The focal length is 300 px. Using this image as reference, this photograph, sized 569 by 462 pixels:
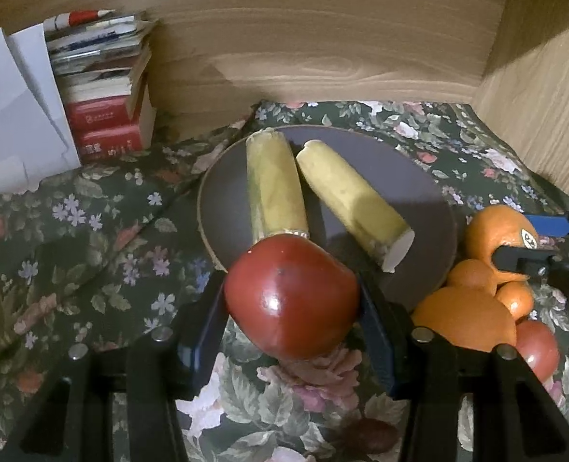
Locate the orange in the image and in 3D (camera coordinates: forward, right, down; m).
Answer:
(499, 231), at (0.170, 0.151, 0.004)

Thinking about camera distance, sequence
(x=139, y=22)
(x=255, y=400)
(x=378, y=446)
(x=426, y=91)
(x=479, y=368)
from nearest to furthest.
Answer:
1. (x=479, y=368)
2. (x=378, y=446)
3. (x=255, y=400)
4. (x=139, y=22)
5. (x=426, y=91)

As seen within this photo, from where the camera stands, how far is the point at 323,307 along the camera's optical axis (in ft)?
0.301

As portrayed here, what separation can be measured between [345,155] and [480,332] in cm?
20.0

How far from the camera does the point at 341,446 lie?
12.1 centimetres

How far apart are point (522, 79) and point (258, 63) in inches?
15.67

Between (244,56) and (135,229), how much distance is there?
9.02 inches

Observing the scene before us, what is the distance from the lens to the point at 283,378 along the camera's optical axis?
0.484ft

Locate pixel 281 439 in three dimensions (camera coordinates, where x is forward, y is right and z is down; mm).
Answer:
(122, -2, 105)

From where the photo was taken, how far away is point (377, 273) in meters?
0.190

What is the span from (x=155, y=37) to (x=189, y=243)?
0.753ft

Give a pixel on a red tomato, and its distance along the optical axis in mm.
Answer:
[291,298], 90 mm

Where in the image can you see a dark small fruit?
(373, 436)

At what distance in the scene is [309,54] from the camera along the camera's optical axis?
0.309 m

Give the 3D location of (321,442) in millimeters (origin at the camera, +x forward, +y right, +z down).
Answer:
(122, 18, 109)

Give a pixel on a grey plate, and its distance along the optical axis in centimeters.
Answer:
[409, 180], 24.4 centimeters

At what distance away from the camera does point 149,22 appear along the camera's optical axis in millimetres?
195

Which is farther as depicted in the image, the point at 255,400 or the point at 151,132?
the point at 151,132

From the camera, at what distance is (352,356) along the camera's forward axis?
15.8 cm

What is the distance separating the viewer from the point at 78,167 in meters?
0.211

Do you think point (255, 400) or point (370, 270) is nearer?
point (255, 400)
